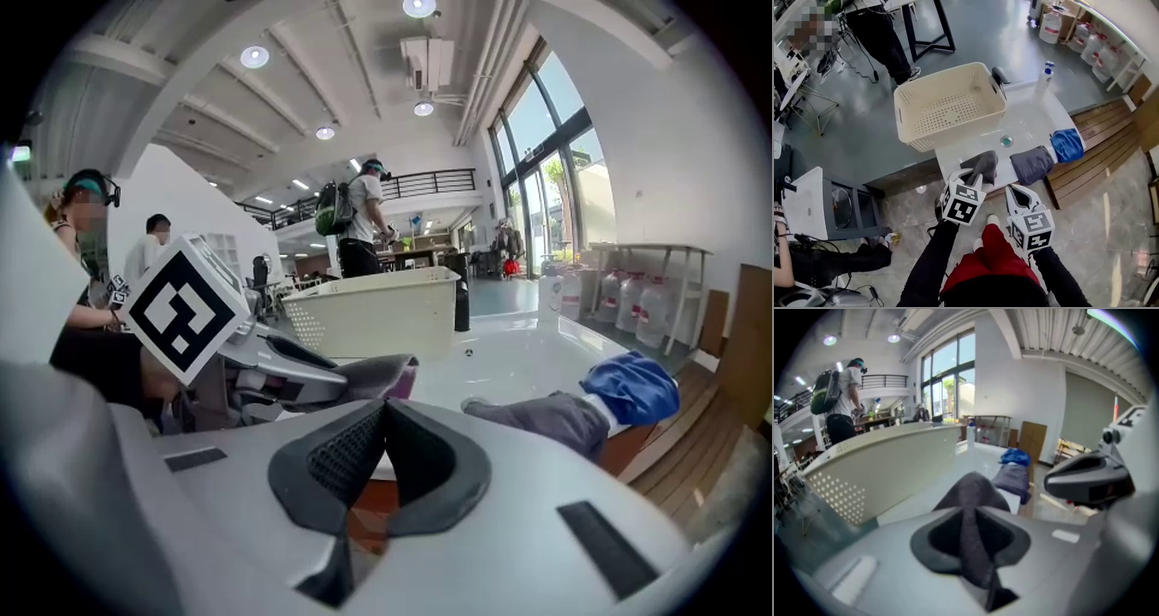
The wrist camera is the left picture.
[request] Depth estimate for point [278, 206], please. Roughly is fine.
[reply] Point [278, 206] is at a depth of 5.56 m.
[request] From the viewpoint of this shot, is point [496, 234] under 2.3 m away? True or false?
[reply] False
